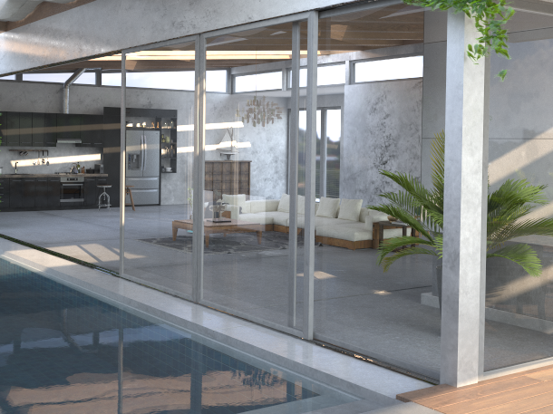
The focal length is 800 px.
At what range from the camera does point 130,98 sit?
30.6 ft

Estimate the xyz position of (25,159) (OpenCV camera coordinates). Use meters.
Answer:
(-5.95, -1.12, 18.91)

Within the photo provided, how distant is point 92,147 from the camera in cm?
1986

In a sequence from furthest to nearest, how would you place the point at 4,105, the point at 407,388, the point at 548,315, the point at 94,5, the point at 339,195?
1. the point at 4,105
2. the point at 94,5
3. the point at 339,195
4. the point at 548,315
5. the point at 407,388

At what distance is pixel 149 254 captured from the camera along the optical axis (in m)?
9.05

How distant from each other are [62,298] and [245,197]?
8.45 feet

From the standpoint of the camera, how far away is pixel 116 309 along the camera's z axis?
8.14 m

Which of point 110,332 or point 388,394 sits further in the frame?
point 110,332

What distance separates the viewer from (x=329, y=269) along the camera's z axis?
261 inches

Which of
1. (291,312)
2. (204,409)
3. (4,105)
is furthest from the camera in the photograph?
(4,105)

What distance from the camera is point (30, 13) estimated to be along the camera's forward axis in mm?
12096

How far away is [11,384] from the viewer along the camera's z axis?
5584 millimetres

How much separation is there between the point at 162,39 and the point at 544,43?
4268mm

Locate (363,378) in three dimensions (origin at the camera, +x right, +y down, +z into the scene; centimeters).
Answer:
(61, 120, 572)

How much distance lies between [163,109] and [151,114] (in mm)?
281

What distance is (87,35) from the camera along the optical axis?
1028 cm

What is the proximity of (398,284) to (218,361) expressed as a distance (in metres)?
1.51

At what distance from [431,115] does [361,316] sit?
1.70 meters

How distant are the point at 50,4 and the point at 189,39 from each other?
4.20 meters

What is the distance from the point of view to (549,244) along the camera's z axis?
604 centimetres

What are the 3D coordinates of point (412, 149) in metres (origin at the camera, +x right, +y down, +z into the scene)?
(0.98, -0.41, 5.82)

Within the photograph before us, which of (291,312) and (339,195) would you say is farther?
(291,312)
